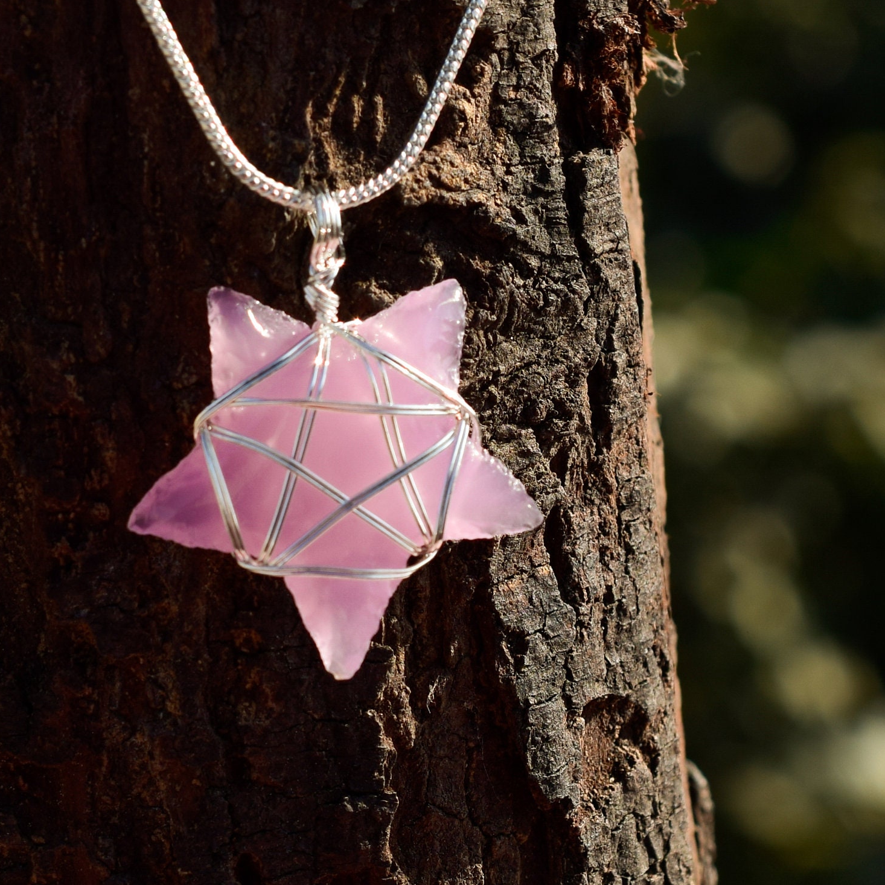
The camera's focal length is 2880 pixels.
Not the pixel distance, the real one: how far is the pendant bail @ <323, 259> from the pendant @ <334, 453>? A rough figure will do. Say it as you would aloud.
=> two centimetres
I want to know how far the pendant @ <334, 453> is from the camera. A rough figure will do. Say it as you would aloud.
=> twenty-six centimetres
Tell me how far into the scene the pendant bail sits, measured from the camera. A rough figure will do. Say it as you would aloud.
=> twenty-five centimetres
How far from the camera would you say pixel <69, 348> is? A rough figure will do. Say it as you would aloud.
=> twenty-five centimetres
